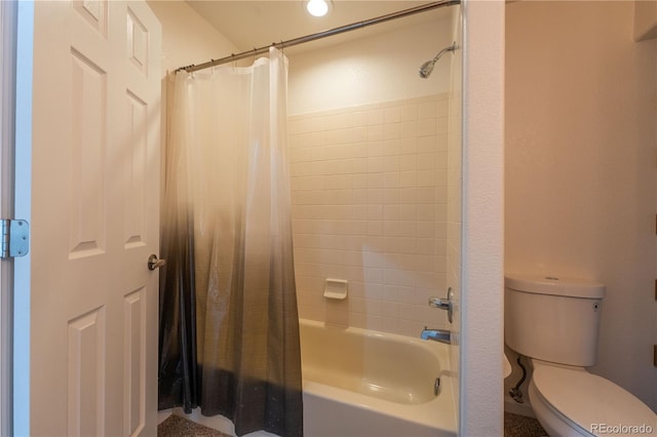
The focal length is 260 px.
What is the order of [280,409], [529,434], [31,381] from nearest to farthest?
1. [31,381]
2. [280,409]
3. [529,434]

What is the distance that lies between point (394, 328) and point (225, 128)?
60.9 inches

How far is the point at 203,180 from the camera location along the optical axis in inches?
51.8

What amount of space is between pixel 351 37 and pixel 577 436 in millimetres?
2261

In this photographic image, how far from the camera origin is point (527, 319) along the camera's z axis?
1337 mm

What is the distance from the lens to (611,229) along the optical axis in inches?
52.7

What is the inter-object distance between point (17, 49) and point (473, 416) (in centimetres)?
149

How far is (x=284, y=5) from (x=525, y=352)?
2.32 metres

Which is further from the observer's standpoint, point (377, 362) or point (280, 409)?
point (377, 362)

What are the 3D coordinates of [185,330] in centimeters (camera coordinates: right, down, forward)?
(-72, 56, 128)

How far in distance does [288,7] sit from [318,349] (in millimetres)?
2148

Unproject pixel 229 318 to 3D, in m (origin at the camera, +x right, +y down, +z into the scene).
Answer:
(-0.48, 0.48, 1.23)

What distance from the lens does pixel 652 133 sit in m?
1.28

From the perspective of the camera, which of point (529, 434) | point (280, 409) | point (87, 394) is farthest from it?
point (529, 434)

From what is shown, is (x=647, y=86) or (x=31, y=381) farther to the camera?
(x=647, y=86)

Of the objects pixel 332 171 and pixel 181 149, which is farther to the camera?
pixel 332 171

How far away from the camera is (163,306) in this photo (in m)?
1.33

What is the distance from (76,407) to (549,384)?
1.71 m

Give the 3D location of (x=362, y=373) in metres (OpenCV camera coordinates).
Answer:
(0.22, 0.99, 1.63)

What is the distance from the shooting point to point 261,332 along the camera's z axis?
117 centimetres

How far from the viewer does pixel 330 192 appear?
1.80 m

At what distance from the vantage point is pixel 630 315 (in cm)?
131

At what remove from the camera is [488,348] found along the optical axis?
0.70m
